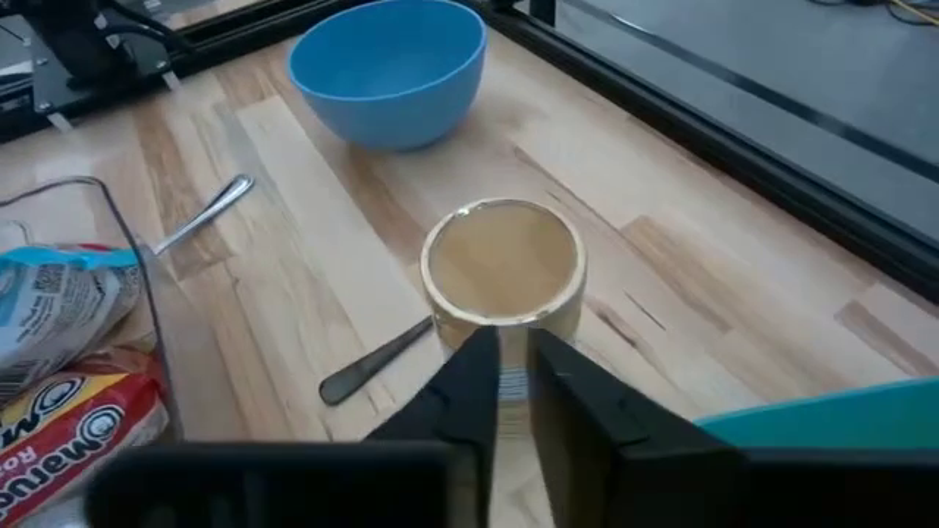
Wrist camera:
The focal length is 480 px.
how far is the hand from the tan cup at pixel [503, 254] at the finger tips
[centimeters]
about 7.9 centimeters
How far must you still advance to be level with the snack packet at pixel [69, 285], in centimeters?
about 7.3 centimeters
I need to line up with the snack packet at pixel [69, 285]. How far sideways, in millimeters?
left: 166 millimeters
